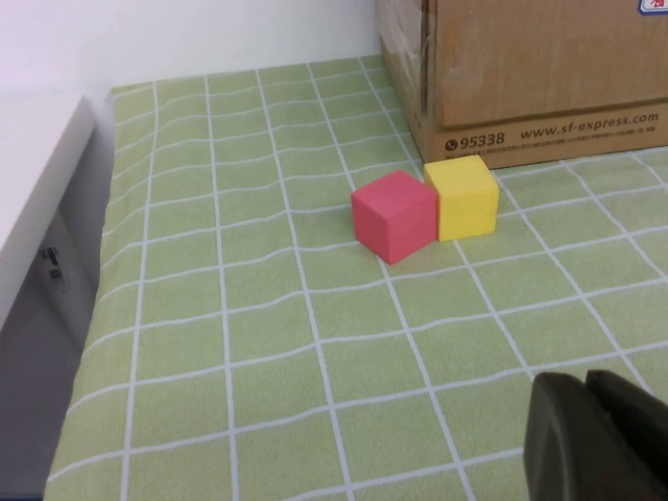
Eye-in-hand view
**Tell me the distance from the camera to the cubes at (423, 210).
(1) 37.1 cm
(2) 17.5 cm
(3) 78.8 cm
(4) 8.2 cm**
1

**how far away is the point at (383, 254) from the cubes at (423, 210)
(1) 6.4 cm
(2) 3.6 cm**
2

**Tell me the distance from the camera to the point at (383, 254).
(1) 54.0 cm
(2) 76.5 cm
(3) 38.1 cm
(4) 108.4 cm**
3

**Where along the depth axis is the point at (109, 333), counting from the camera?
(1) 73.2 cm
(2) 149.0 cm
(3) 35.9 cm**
3

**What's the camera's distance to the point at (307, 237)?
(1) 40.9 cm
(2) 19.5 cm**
1

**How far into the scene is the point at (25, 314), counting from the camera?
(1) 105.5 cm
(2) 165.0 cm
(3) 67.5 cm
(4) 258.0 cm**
3

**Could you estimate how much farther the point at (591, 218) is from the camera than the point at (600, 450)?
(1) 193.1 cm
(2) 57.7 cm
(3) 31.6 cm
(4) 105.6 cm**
3

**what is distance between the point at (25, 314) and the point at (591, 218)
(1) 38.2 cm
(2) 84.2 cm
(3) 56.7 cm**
3

